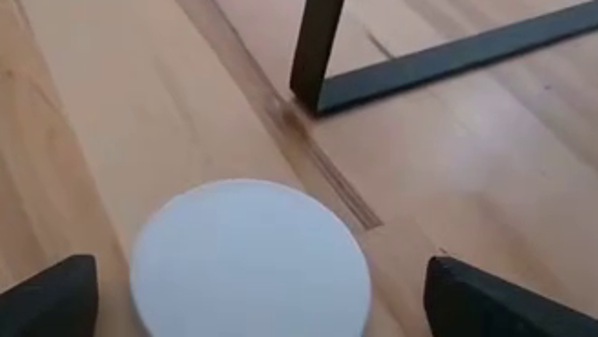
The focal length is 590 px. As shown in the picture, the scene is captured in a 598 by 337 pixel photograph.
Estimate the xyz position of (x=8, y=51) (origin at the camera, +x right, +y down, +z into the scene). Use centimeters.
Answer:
(-7.9, -3.2, 15.1)

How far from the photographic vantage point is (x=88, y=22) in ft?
0.537

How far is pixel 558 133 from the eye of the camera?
16.3 cm

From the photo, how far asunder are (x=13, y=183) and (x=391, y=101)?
0.097 metres

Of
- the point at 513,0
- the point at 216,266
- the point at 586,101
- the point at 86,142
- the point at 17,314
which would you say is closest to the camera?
the point at 17,314

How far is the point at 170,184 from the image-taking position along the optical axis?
0.129m

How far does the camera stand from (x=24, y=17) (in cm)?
16.1

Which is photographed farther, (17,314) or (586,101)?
(586,101)

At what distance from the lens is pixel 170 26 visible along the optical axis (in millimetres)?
169

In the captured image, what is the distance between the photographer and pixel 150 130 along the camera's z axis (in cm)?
13.9

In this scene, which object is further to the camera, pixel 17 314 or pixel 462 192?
pixel 462 192

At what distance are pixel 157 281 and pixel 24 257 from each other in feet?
0.092

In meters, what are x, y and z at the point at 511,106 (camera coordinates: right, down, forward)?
(0.056, -0.016, 0.167)

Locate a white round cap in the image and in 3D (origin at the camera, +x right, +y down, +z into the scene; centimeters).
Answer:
(250,285), at (-1.0, 2.2, 11.2)

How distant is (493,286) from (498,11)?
0.129 meters

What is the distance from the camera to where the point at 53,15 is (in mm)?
164

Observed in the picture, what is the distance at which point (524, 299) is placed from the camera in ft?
0.296

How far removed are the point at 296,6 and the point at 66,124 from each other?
83 millimetres
